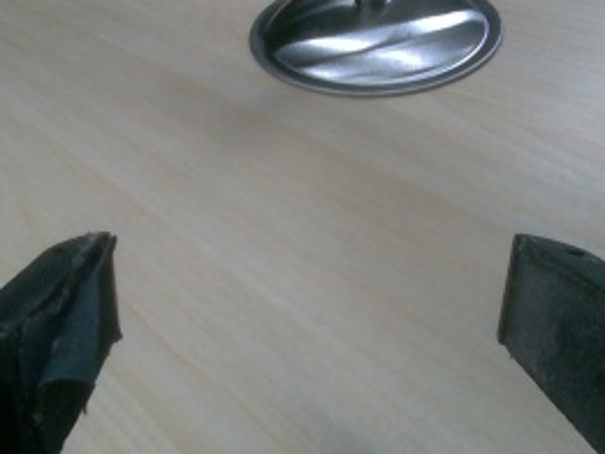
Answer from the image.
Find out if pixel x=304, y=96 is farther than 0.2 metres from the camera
Yes

